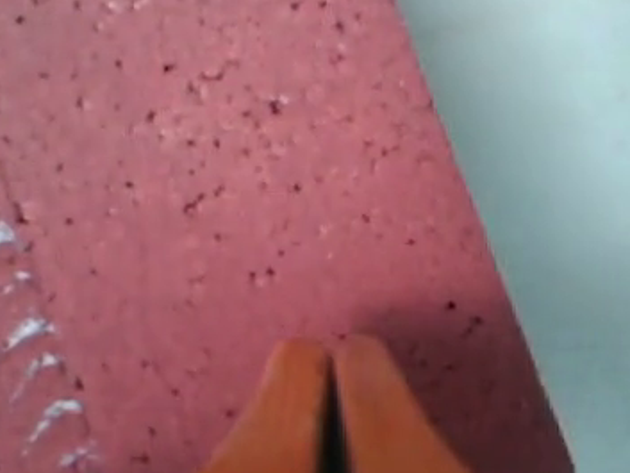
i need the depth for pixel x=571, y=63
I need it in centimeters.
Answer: 20.7 centimeters
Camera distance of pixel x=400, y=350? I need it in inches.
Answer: 5.3 inches
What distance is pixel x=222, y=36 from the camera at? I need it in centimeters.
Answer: 13.9 centimeters
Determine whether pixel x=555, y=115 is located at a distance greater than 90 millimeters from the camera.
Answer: yep
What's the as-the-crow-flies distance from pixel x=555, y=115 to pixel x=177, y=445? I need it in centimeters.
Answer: 12.2 centimeters
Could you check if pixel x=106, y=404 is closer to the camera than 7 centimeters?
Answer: nope
